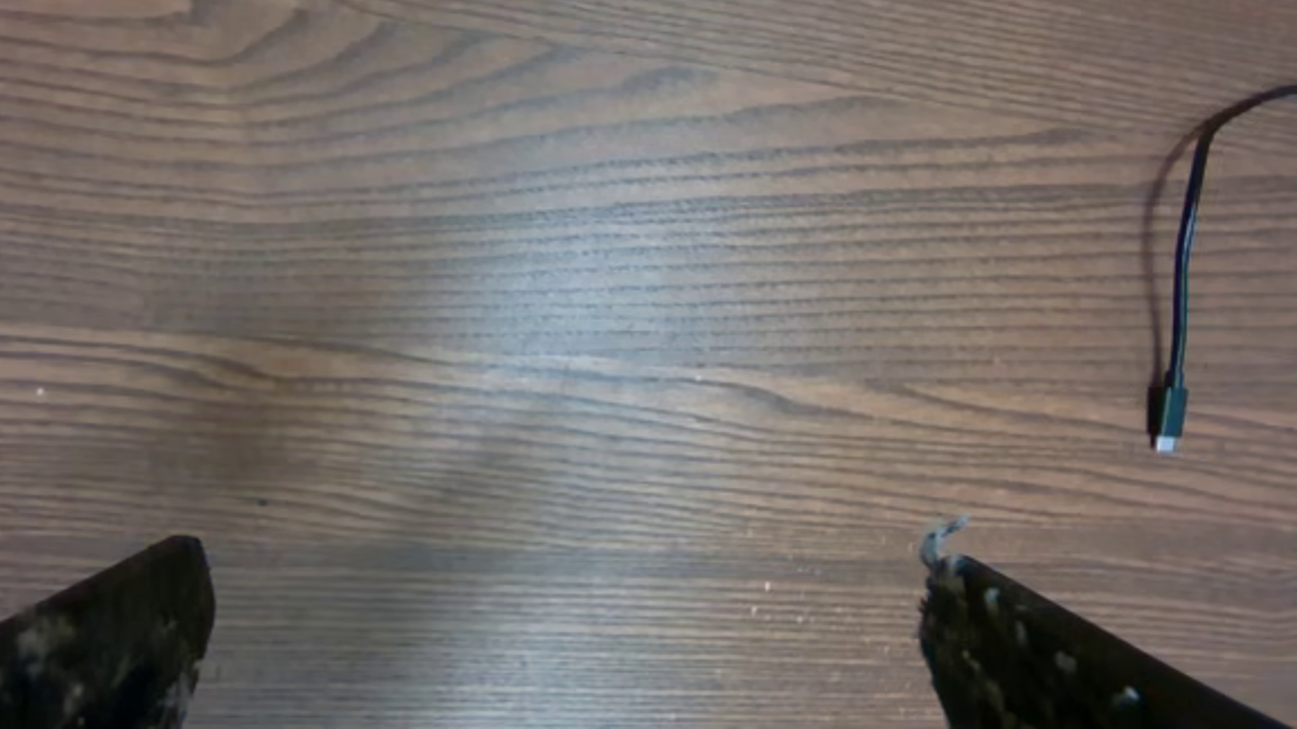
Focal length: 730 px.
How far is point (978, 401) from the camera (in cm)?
31.1
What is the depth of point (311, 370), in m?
0.262
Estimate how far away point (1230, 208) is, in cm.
33.9
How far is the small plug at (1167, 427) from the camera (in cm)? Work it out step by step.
Actual span ≈ 3.0 cm
Opposite edges: (1167, 385), (1167, 451)
Span in pixels = 451 − 385 = 66 px
Distance from the camera = focal length × actual span / span in pixels = 730 × 3.0 / 66 = 33.2 cm
